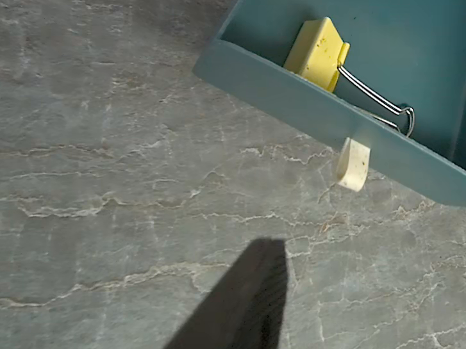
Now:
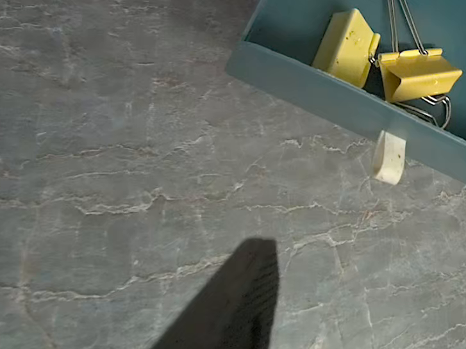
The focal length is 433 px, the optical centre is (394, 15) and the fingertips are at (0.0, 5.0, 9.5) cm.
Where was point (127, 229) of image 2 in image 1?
[74, 234]
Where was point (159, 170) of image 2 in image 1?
[112, 173]
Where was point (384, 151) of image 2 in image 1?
[348, 158]
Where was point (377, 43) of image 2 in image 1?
[347, 52]
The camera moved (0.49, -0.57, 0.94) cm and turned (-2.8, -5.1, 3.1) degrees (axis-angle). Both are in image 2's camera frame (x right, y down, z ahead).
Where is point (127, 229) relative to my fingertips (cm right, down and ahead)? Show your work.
In image 1: (74, 234)
Lens distortion: small, but non-square pixels can throw off triangulation
Depth ~ 24.8 cm
Right of the camera ~ -15.3 cm
Down from the camera ~ 11.6 cm
From the fingertips = (right, down, depth) - fingertips = (-15.3, 11.6, 24.8) - (0.0, 5.0, 9.5) = (-15.3, 6.6, 15.3) cm
Would the fingertips close on that exact spot? no
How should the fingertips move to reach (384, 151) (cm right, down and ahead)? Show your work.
In image 1: (348, 158)
Lens distortion: small
Corrected for the turn = (348, 158) rotated by (2.8, 5.1, -3.1) degrees = (394, 135)
Parallax in y = 135 - 151 = -16 px
Pixels from centre = 135 - 15 = 120 px
Depth = (focal length * move down - pixels from centre * move ahead) / parallax = (433 * (-0.57) - 120 * 0.94) / (-16) = (-246.81 - 112.8) / (-16) = -359.61 / (-16) = 22.5 cm
Right of the camera ~ -0.5 cm
Down from the camera ~ 6.7 cm
From the fingertips = (right, down, depth) - fingertips = (-0.5, 6.7, 22.5) - (0.0, 5.0, 9.5) = (-0.5, 1.7, 13.0) cm
Would the fingertips close on that exact spot? no
